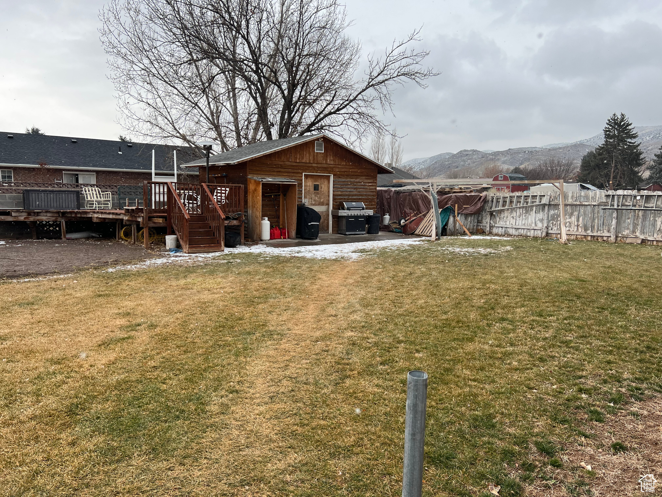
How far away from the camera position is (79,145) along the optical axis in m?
27.4

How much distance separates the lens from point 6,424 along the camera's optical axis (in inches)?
132

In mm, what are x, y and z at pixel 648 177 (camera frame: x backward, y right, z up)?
(-62250, 46364, 10348)

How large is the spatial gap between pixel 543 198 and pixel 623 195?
256 cm

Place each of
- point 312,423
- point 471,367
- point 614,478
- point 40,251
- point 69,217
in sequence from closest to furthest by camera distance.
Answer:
point 614,478, point 312,423, point 471,367, point 40,251, point 69,217

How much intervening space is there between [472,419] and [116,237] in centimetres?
1561

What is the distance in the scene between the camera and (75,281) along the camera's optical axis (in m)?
8.29

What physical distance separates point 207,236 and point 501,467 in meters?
11.0

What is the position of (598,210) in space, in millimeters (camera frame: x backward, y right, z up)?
(-14570, 9142, 1285)

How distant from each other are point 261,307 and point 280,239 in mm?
8903

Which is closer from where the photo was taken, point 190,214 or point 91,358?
point 91,358

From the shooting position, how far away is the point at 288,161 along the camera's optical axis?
1606cm

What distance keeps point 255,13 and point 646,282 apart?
21.3 m

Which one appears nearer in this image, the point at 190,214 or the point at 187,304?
the point at 187,304

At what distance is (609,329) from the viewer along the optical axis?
526cm

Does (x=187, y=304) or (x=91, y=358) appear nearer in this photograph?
(x=91, y=358)

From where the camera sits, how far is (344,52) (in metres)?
24.9

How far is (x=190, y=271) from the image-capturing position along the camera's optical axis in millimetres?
9312

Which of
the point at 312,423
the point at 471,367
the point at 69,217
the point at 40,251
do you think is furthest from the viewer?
the point at 69,217

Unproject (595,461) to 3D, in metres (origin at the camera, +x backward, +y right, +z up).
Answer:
(-2.88, 1.78, -1.43)

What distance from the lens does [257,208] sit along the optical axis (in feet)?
49.1

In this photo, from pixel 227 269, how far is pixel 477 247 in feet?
25.3

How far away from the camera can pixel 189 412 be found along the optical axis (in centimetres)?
359
